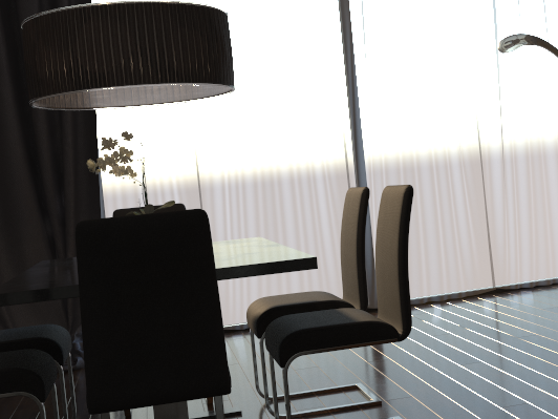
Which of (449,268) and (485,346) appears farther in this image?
(449,268)

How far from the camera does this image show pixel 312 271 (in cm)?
676

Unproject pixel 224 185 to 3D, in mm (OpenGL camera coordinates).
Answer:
(-372, 170, -6542)

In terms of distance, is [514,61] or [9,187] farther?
[514,61]

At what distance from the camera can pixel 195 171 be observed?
21.5 ft

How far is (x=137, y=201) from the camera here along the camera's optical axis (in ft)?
21.0

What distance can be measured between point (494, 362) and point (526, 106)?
3044 millimetres

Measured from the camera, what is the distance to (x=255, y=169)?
6.60 m

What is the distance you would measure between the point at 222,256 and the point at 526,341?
229 centimetres

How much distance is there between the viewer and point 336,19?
678 cm

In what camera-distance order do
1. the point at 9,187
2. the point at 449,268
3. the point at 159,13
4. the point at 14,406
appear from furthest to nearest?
the point at 449,268 → the point at 9,187 → the point at 14,406 → the point at 159,13

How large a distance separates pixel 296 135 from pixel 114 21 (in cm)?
346

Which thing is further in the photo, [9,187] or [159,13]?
[9,187]

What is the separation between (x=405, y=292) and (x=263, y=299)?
3.58ft

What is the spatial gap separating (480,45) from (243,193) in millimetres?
2194

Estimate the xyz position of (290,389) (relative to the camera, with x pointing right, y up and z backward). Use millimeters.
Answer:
(58, -887, -4606)

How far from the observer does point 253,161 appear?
21.6 feet

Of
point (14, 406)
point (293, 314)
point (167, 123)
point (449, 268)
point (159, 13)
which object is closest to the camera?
point (159, 13)

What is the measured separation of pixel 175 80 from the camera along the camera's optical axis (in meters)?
3.43

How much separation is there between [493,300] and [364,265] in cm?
296

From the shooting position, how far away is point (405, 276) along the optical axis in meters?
3.38

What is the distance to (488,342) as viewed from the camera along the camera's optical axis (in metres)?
5.18

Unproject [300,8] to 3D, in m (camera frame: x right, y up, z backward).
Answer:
(0.16, 1.46, -6.69)
